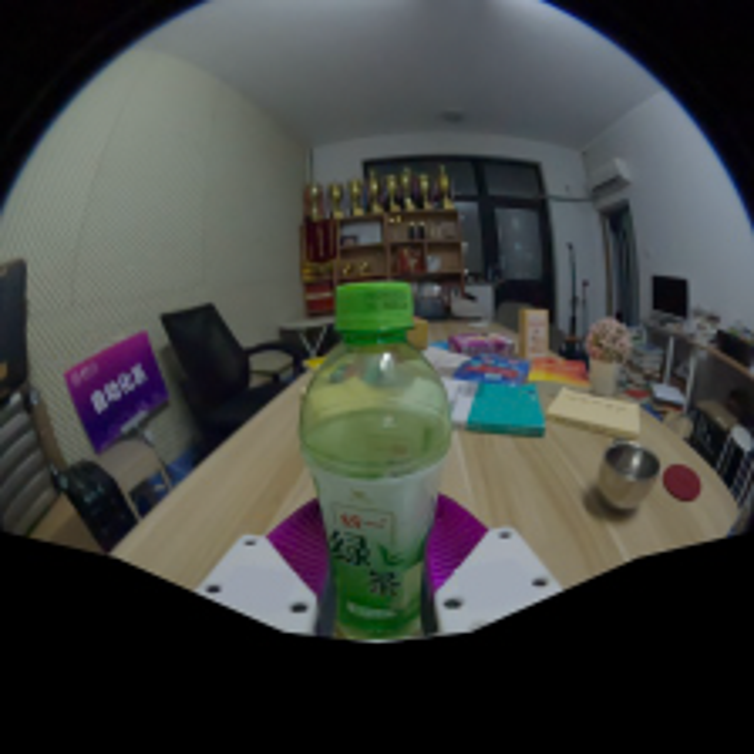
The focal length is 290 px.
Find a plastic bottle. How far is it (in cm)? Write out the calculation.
Pixel: (375, 415)
Edge pixels: (307, 461), (442, 461)
Size in the image = 442 - 307 = 135 px
Real size ≈ 4.8 cm
Depth = focal length * real size / size in the image = 290 * 4.8 / 135 = 10.3 cm
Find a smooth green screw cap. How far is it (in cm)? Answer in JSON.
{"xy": [358, 307], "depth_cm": 9.8}
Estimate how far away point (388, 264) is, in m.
3.07
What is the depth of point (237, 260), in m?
1.97
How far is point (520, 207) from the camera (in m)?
2.89
